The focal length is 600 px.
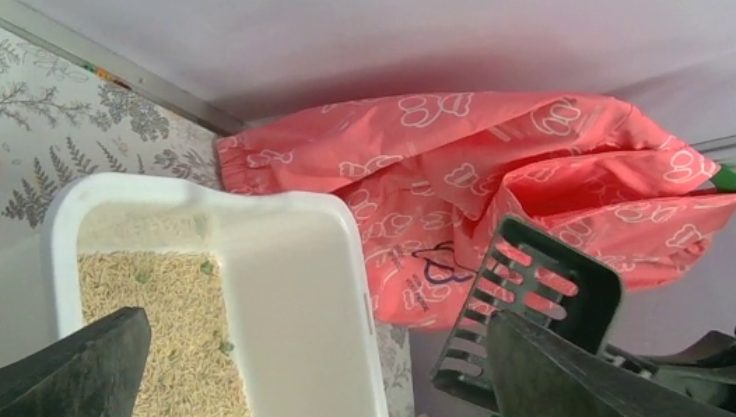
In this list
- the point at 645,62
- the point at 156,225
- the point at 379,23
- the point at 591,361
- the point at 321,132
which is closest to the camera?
the point at 591,361

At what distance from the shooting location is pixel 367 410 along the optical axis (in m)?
0.52

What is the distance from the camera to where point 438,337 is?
964mm

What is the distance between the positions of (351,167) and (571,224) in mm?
226

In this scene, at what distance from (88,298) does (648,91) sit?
24.84 inches

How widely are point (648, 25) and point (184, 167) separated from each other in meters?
0.46

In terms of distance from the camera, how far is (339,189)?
25.54 inches

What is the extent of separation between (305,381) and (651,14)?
1.510ft

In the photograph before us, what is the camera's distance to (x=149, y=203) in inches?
13.72

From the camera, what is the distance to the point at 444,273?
833 millimetres

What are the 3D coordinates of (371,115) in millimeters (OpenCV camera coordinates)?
(2, -87, 572)

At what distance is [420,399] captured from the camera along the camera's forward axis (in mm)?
944

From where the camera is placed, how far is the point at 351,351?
1.734ft

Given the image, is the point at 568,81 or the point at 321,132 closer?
the point at 321,132

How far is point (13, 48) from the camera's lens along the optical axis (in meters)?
0.44

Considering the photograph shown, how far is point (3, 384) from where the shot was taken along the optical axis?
88mm

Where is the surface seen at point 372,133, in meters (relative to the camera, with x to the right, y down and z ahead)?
(0.003, -0.070, 0.571)

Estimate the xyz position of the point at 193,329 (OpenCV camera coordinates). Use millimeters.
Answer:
(-158, 110, 531)

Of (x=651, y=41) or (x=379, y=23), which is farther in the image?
(x=651, y=41)

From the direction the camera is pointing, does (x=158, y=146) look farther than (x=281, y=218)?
Yes

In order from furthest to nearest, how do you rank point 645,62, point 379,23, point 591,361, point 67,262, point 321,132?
1. point 645,62
2. point 321,132
3. point 379,23
4. point 67,262
5. point 591,361

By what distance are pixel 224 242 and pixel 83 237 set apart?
0.15 meters

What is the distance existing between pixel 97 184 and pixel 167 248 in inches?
8.75
